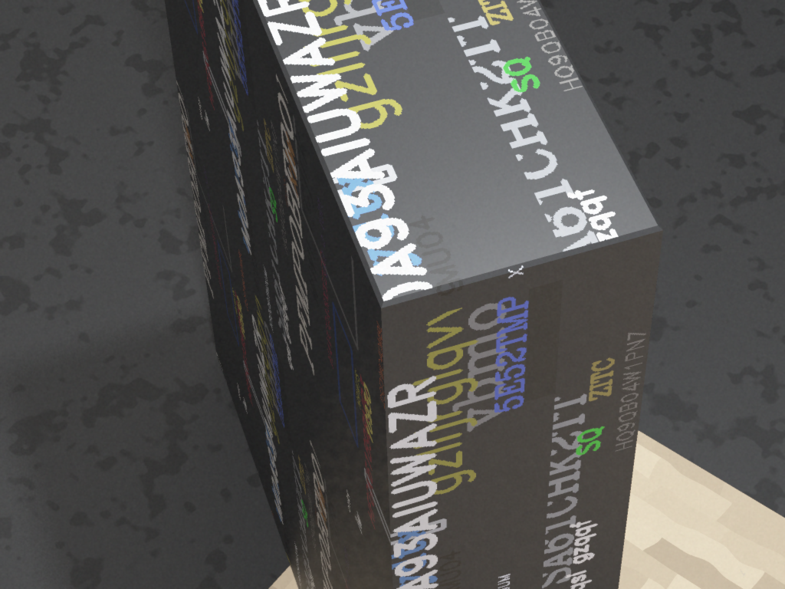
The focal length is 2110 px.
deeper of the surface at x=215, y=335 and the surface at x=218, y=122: surface at x=215, y=335
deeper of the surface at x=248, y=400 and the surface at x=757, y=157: surface at x=757, y=157
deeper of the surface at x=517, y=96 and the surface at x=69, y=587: surface at x=69, y=587
